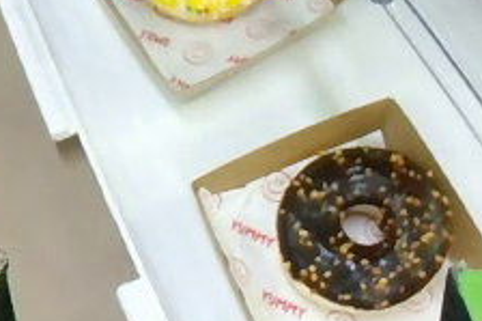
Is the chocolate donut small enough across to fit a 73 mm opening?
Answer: no
